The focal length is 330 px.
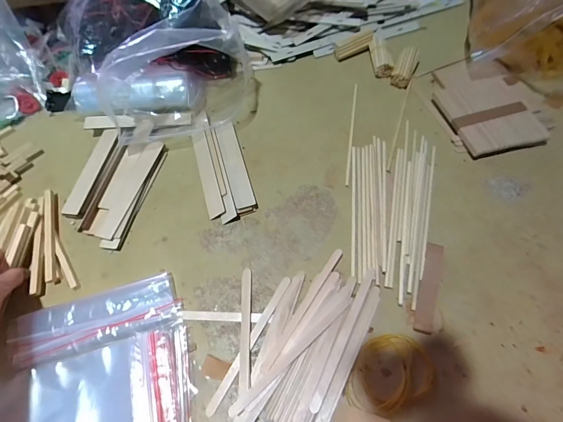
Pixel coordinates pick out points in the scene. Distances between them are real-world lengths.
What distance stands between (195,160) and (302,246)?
20.8cm

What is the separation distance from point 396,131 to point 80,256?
1.520ft

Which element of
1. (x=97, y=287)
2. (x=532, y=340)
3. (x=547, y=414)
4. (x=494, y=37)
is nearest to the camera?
(x=547, y=414)

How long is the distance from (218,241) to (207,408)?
0.182 meters

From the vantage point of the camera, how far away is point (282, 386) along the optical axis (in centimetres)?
32.8

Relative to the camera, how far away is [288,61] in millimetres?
583

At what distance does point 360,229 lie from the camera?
0.414m

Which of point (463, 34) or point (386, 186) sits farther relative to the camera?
point (463, 34)

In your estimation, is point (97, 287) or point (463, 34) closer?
point (97, 287)

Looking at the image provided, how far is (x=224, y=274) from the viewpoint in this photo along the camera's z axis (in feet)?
1.312

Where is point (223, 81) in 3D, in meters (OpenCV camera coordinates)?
(-0.100, -0.221, 0.570)

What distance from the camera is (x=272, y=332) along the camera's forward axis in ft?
1.176

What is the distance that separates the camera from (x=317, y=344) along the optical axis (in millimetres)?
344

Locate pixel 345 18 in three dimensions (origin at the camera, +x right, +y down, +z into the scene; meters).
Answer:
(0.112, -0.340, 0.588)

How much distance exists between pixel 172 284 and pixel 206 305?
0.051 metres

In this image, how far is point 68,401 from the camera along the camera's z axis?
1.119 ft

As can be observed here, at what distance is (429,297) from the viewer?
366mm

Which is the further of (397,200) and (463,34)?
(463,34)

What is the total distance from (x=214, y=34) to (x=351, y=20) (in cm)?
26.9

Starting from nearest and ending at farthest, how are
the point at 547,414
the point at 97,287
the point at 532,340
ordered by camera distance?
the point at 547,414
the point at 532,340
the point at 97,287

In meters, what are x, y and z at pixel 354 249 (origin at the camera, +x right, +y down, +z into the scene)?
(0.087, 0.046, 0.401)

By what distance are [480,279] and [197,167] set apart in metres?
0.389

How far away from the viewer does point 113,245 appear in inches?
16.67
